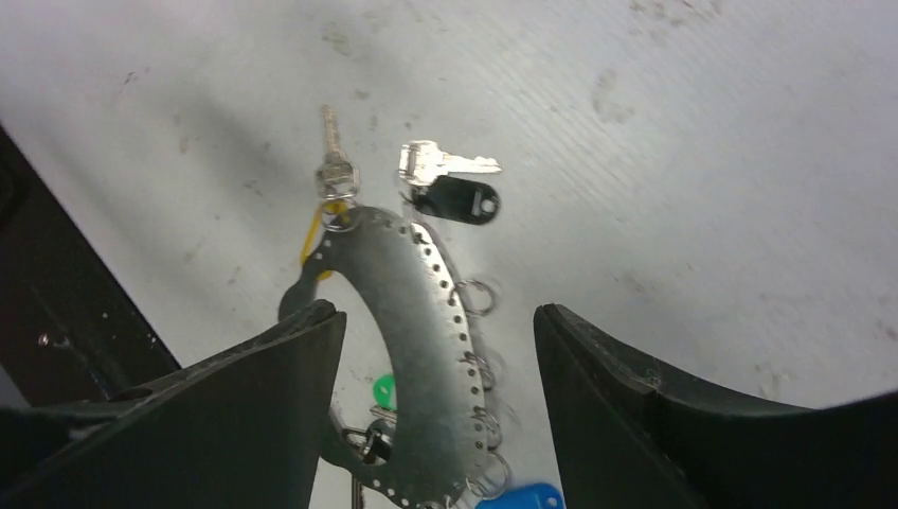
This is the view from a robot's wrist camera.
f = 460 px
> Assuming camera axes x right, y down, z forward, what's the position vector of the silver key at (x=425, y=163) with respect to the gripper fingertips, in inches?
(-0.3, -2.6, 3.8)
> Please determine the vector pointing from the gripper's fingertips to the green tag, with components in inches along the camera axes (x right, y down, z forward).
(-1.3, 2.2, 4.6)
